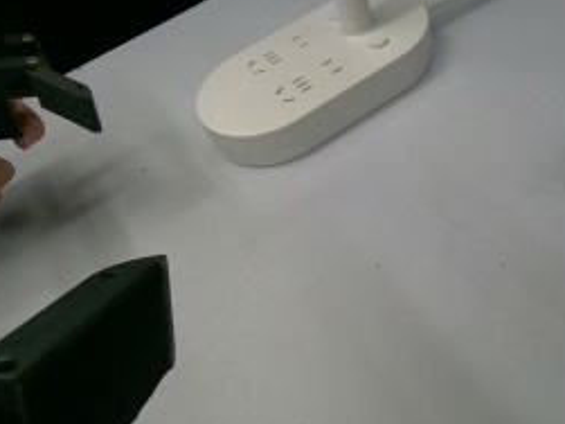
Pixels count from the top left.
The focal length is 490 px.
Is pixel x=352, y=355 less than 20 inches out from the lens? Yes
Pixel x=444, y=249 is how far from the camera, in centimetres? Roughly 25.6 centimetres
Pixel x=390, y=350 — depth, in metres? Roughly 0.232 metres
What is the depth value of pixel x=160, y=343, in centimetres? Roughly 9.1 centimetres
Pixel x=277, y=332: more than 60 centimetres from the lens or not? No
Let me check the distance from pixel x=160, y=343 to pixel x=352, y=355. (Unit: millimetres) Roughly 164 millimetres
